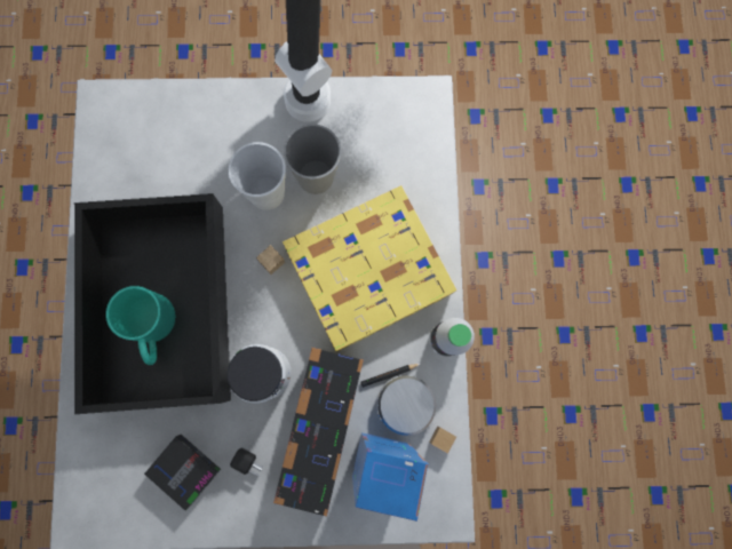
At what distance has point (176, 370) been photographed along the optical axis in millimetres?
887

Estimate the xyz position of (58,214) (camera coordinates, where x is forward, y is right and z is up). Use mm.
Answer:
(1833, -959, 187)

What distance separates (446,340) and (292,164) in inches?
13.45

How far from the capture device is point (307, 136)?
86.9cm

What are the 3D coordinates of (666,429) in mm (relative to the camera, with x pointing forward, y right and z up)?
(1806, 897, -464)

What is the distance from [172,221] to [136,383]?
9.97 inches

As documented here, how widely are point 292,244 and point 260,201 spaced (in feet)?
0.253

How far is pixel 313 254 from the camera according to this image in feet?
2.862

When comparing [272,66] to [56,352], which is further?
[272,66]

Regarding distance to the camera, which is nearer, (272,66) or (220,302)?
(220,302)

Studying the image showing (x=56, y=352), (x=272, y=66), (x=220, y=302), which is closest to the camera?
(x=220, y=302)

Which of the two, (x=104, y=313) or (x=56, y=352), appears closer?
(x=104, y=313)

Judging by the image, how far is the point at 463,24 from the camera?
1.992 m

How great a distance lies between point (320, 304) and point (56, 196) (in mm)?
1366

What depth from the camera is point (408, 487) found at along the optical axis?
68.5 centimetres

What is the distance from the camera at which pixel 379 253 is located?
877mm

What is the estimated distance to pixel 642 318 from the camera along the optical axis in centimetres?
185.7

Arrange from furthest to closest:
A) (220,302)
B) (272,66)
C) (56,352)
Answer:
1. (272,66)
2. (56,352)
3. (220,302)

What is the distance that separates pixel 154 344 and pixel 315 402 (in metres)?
0.257

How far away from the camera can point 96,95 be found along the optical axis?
95.4 centimetres

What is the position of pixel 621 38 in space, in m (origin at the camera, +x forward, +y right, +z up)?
(2.007, 0.850, 0.787)

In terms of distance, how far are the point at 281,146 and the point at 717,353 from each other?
5.151ft

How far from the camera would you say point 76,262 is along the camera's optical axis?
835 millimetres
